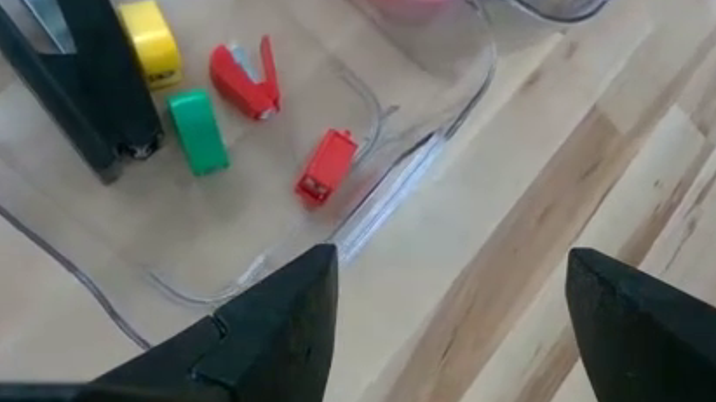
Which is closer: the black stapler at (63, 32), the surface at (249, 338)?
The surface at (249, 338).
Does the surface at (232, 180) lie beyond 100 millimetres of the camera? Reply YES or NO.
YES.
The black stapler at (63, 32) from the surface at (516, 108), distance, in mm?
~242 millimetres.
